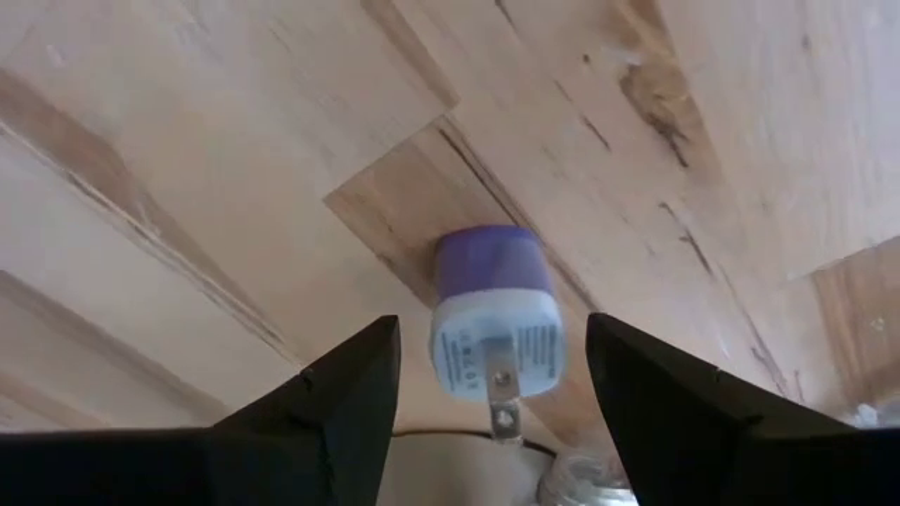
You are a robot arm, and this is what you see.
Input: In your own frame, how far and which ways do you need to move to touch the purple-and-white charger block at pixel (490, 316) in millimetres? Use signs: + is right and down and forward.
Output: [-3, -4, 0]
